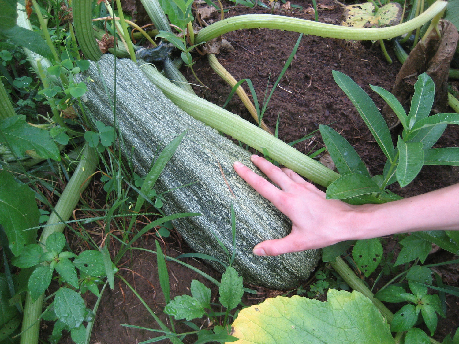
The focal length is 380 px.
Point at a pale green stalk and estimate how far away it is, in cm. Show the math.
Position in the image: (241, 130)
Edge pixels: (141, 67), (332, 181)
Apparent span = √((332 − 141)² + (181 − 67)²) = 222 px
Real span ≈ 31.5 cm
Depth = focal length × real span ÷ apparent span = 380 × 31.5 ÷ 222 = 53.9 cm
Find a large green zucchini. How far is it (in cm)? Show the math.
Position in the image: (198, 169)
Edge pixels: (93, 63), (295, 285)
Apparent span = √((295 − 93)² + (285 − 63)²) = 300 px
Real span ≈ 39.4 cm
Depth = focal length × real span ÷ apparent span = 380 × 39.4 ÷ 300 = 49.9 cm
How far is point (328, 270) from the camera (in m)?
0.516
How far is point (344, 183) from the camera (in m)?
0.422
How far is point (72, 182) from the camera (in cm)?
53.5
